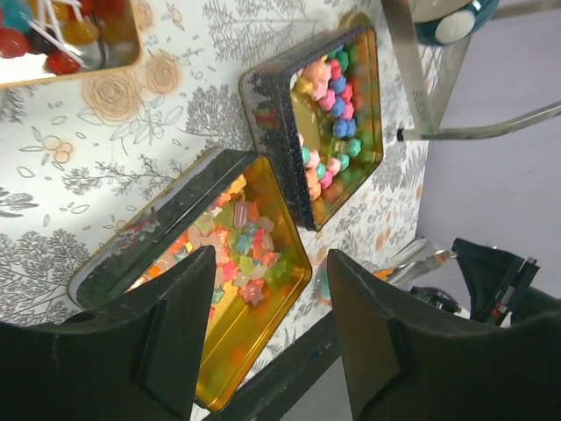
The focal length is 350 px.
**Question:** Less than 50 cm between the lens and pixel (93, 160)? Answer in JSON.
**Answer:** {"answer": true}

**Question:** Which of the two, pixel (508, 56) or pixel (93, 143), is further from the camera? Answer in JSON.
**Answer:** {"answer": "pixel (508, 56)"}

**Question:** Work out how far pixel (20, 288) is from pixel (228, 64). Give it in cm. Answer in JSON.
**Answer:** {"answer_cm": 22.7}

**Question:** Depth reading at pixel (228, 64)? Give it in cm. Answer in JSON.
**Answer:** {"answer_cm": 29.6}

